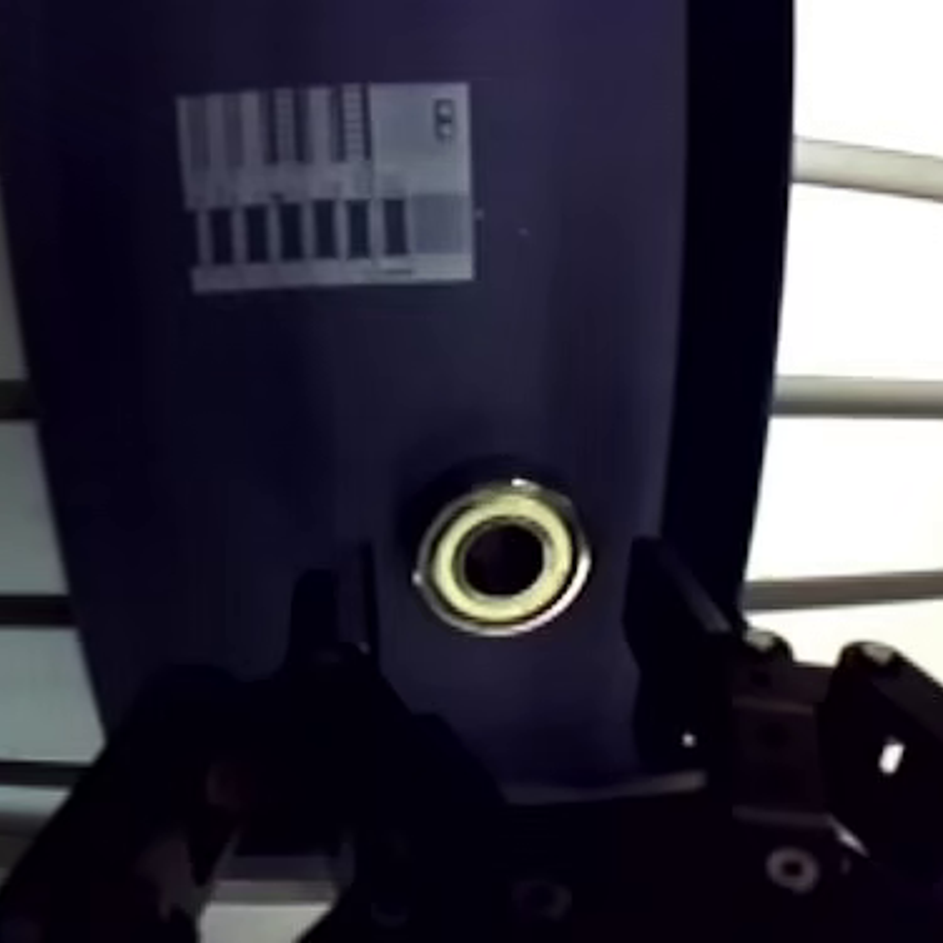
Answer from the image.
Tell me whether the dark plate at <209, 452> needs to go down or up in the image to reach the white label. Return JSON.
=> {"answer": "up"}
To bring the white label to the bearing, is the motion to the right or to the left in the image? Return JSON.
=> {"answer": "right"}
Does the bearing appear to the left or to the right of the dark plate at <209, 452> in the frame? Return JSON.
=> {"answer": "right"}
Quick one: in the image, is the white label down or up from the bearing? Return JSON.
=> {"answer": "up"}
